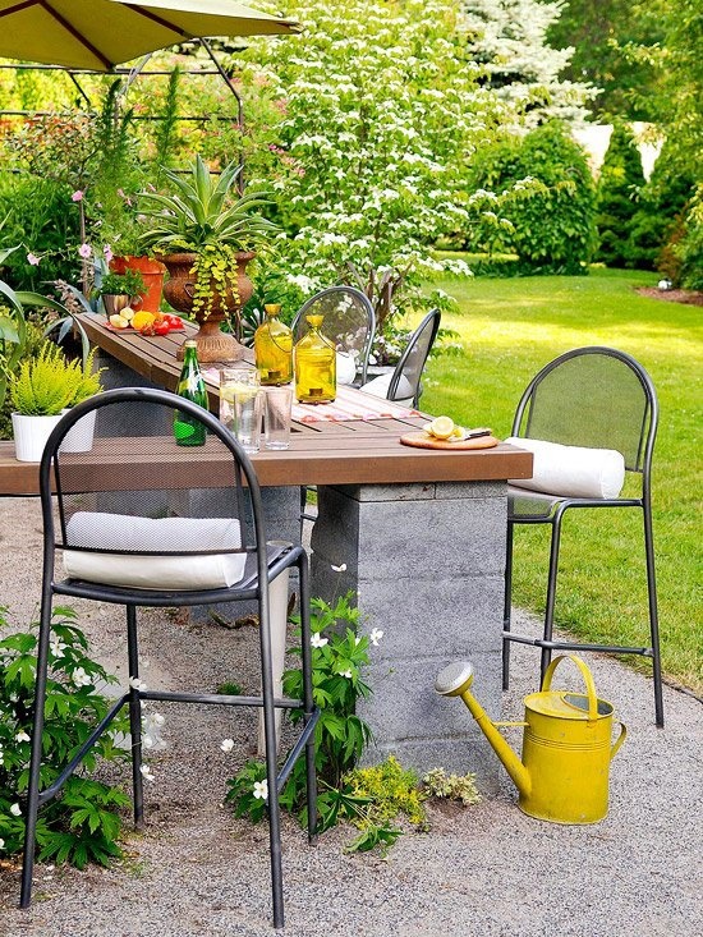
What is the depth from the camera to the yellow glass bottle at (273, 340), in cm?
386.5
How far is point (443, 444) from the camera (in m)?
3.048
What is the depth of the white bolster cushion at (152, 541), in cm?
255.3
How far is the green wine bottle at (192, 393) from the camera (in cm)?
299.6
